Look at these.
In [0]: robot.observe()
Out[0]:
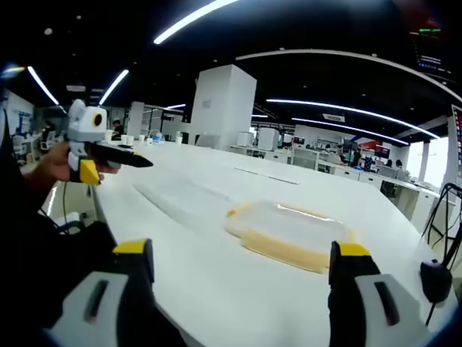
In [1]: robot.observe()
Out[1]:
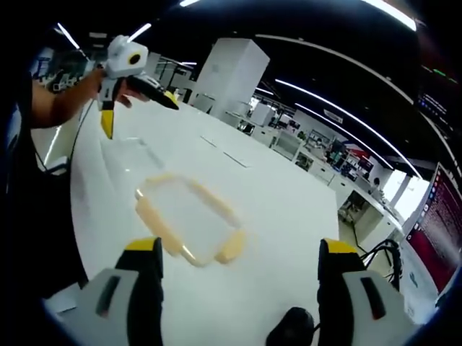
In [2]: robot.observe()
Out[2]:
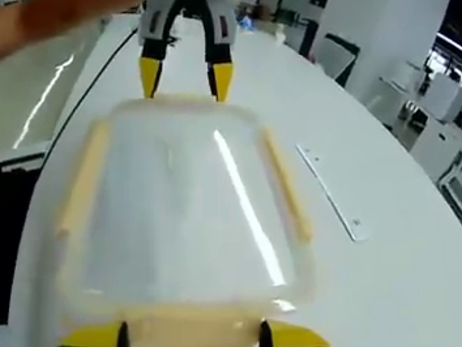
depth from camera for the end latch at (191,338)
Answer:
11 cm
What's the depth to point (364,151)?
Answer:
80 cm
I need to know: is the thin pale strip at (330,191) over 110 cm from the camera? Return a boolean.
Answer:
false
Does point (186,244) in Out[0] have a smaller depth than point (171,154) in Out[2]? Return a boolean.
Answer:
true
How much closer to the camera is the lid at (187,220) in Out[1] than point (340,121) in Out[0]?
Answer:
429 cm
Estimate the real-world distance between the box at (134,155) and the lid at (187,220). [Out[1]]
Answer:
26 cm
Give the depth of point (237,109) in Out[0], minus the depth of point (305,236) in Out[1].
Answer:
309 cm
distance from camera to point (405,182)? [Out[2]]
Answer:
75 cm
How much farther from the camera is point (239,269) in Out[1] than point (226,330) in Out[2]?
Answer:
10 cm
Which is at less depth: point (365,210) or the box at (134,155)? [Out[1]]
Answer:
the box at (134,155)
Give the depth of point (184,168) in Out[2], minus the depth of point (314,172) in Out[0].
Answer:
-68 cm
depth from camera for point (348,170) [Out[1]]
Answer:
250 cm
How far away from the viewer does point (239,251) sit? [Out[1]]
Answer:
24 cm
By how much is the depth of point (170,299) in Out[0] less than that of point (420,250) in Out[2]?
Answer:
42 cm
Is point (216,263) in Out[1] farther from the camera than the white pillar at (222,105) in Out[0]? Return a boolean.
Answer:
false
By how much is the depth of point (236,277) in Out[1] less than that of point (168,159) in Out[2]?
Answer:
5 cm
